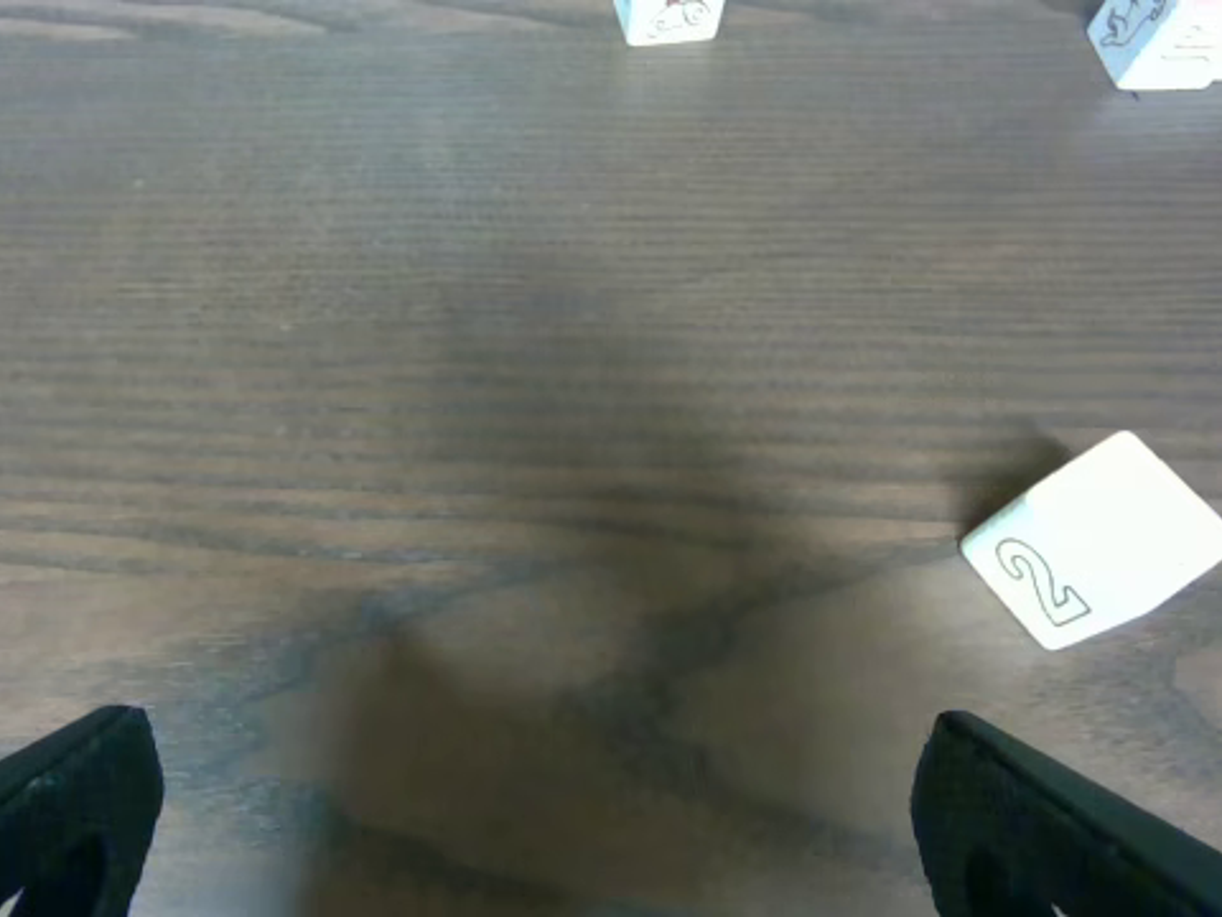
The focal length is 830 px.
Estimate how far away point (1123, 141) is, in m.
0.249
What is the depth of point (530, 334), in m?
0.215
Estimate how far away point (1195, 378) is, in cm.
21.3
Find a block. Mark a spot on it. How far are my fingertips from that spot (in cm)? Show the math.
Where the fingertips would meet: at (522, 753), depth: about 9.5 cm
Block: at (1111, 536), depth: about 16.1 cm
Ahead = object depth - fingertip depth = 16.1 - 9.5 = 6.6 cm
Right of the fingertips: about 11.5 cm
Down from the fingertips: about -1.9 cm
Total distance = sqrt(ahead^2 + right^2 + down^2) = sqrt(6.6^2 + 11.5^2 + (-1.9)^2) = 13.4 cm
